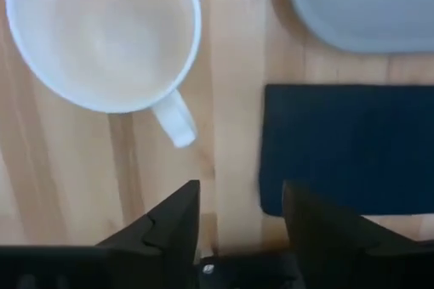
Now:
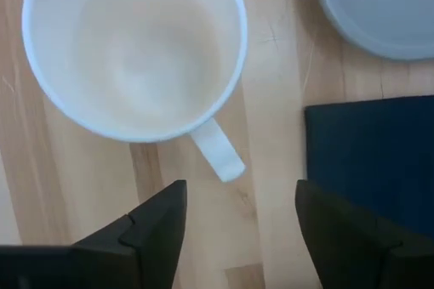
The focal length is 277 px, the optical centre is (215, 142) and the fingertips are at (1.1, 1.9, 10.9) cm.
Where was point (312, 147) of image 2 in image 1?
[269, 120]
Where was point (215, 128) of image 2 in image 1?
[175, 101]
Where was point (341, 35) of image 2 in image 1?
[303, 23]
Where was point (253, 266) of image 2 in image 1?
[208, 216]
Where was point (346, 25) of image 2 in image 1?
[308, 15]
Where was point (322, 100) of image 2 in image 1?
[283, 78]
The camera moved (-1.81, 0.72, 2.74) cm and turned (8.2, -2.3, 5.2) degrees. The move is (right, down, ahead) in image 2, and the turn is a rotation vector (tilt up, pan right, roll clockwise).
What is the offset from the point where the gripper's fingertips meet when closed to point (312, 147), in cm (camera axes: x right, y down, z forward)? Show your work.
Match in image 1: (269, 120)
Lens distortion: small
With the camera's turn undone = (269, 120) rotated by (-8.2, 2.3, -5.2) degrees = (280, 154)
Disparity in x = 280 - 312 = -32 px
Pixels from centre = 280 - 215 = 65 px
Depth = (focal length · move right - pixels from centre · move ahead) / disparity = (277 · (-1.81) - 65 · 2.74) / (-32) = (-501.37 - 178.1) / (-32) = -679.47 / (-32) = 21.2 cm
Right of the camera = (x - centre x) · depth / focal length = (312 - 215) · 21.2 / 277 = 7.4 cm
Down from the camera = (y - centre y) · depth / focal length = (147 - 142) · 21.2 / 277 = 0.4 cm
From the fingertips = (right, down, depth) - fingertips = (7.4, 0.4, 21.2) - (1.1, 1.9, 10.9) = (6.3, -1.5, 10.3) cm
If I closed now, would that point be between the fingertips? no
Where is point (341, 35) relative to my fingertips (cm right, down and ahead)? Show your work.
Match in image 1: (303, 23)
Lens distortion: small
With the camera's turn undone = (303, 23) rotated by (-8.2, 2.3, -5.2) degrees = (302, 59)
Disparity in x = 302 - 341 = -39 px
Pixels from centre = 302 - 215 = 87 px
Depth = (focal length · move right - pixels from centre · move ahead) / disparity = (277 · (-1.81) - 87 · 2.74) / (-39) = (-501.37 - 238.38) / (-39) = -739.75 / (-39) = 19.0 cm
Right of the camera = (x - centre x) · depth / focal length = (341 - 215) · 19.0 / 277 = 8.6 cm
Down from the camera = (y - centre y) · depth / focal length = (35 - 142) · 19.0 / 277 = -7.3 cm
From the fingertips = (right, down, depth) - fingertips = (8.6, -7.3, 19.0) - (1.1, 1.9, 10.9) = (7.5, -9.2, 8.1) cm
If I closed now, would that point be between the fingertips? no
